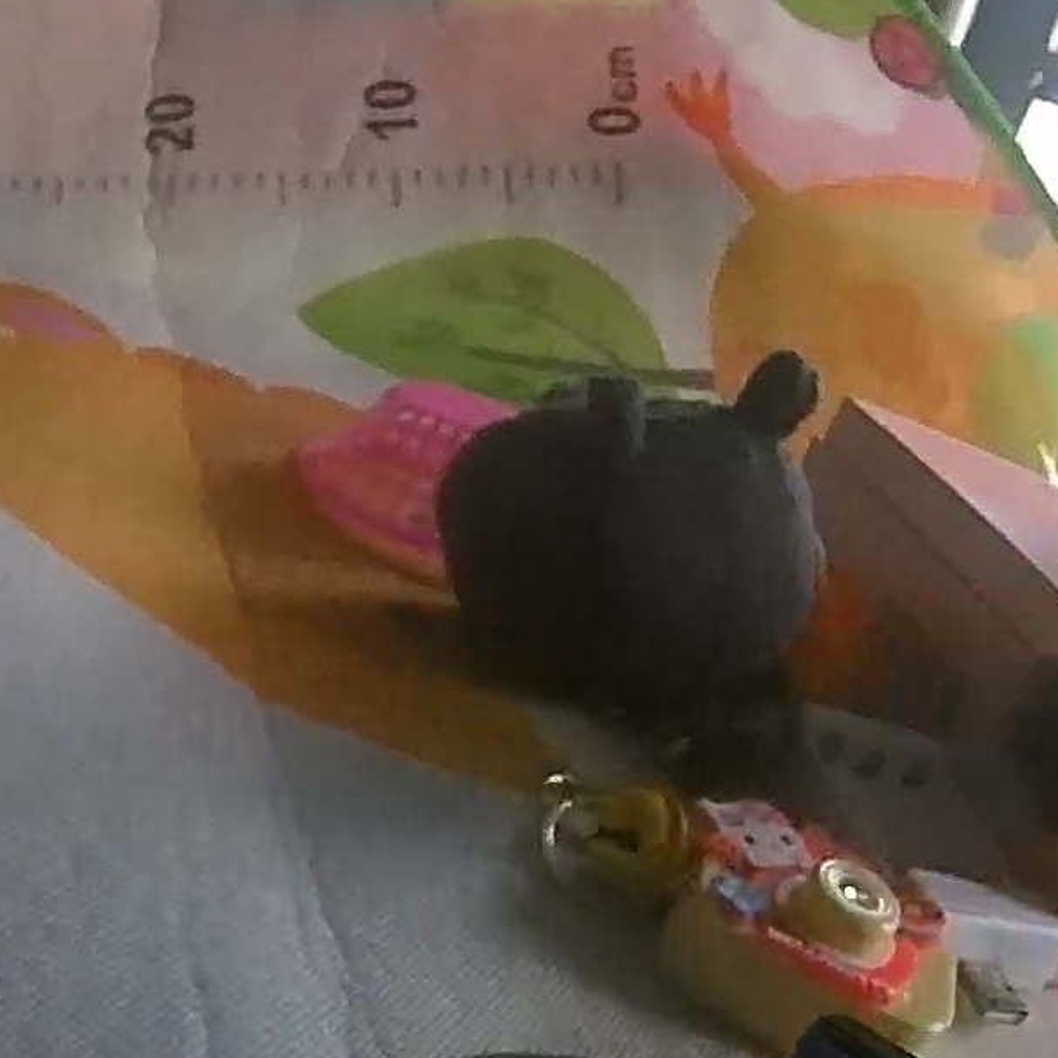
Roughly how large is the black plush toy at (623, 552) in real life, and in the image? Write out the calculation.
True size ≈ 8.2 cm
Opposite edges: (449, 578), (811, 525)
Size in pixels = √((811 - 449)² + (578 - 525)²) = 366 px
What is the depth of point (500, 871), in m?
0.233
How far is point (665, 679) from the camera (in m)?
0.276
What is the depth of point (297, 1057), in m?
0.177
